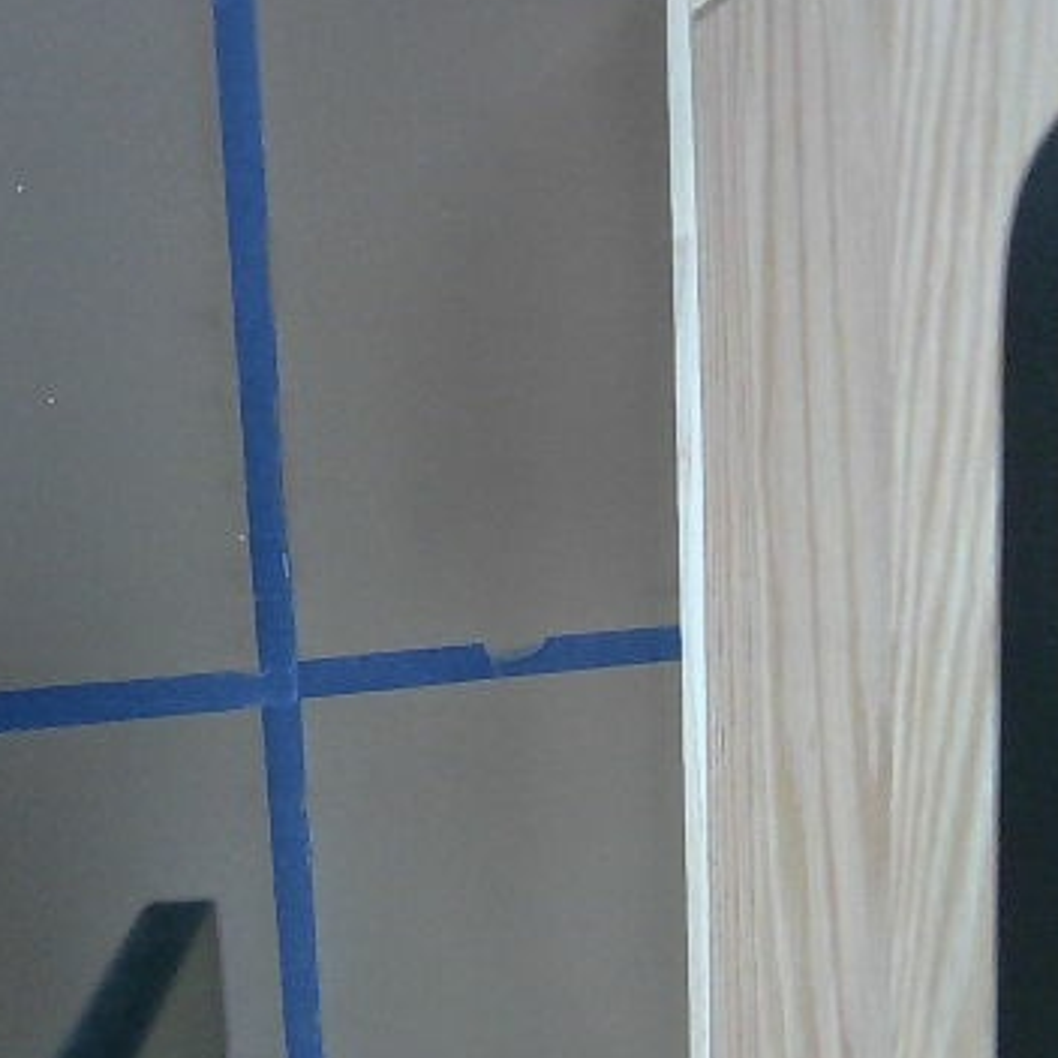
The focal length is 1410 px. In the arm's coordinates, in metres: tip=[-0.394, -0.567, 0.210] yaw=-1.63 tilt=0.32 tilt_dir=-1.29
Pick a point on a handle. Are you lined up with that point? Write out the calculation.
Handle: at (1056, 782)
Going straight down, the gripper lands at: (356, 670)
Offset right in the picture: about 0.026 m
Offset up in the picture: about 0.025 m, ignoring height (the point only appears below the landing spot because of the viewpoint)
Picture right, in the arm's axes = (cos(yaw), sin(yaw)) = (cos(-1.63), sin(-1.63)) = (-0.059, -0.998)
Picture up, in the arm's axes = (-sin(yaw), cos(yaw)) = (0.998, -0.059)
Move = offset right * picture right + offset up * picture up = 0.026 * (-0.059, -0.998) + 0.025 * (0.998, -0.059) = (0.023, -0.027) m
Target = tip + move = (-0.394, -0.567) + (0.023, -0.027) = (-0.371, -0.594) m
Length of the move = sqrt(0.023^2 + (-0.027)^2) = 0.035 m
Lined up (within 0.02 m)? 0.035 >= 0.02, so no
